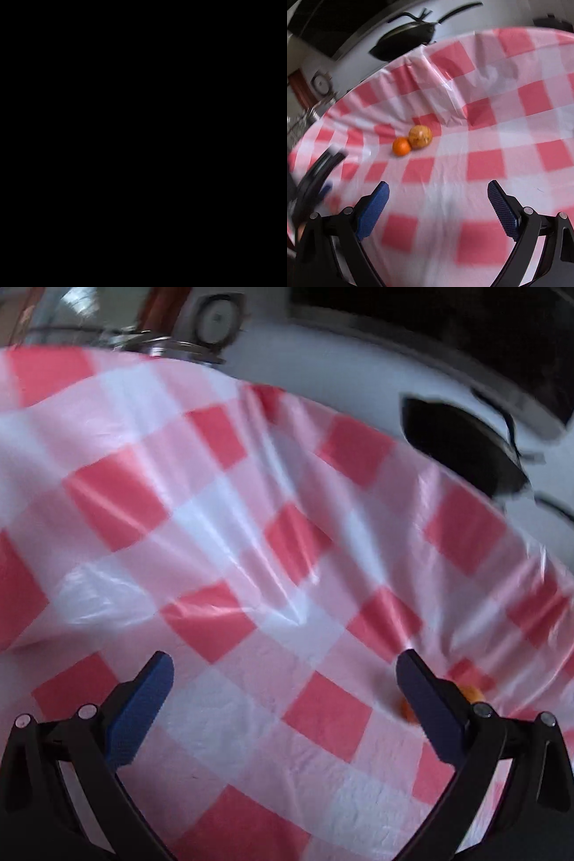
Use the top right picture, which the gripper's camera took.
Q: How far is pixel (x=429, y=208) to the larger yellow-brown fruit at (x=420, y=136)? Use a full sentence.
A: The distance from pixel (x=429, y=208) to the larger yellow-brown fruit at (x=420, y=136) is 130 millimeters.
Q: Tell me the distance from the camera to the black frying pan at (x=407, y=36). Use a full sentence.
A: The black frying pan at (x=407, y=36) is at a depth of 368 millimeters.
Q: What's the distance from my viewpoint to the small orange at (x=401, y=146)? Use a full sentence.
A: The small orange at (x=401, y=146) appears at a camera distance of 265 millimeters.
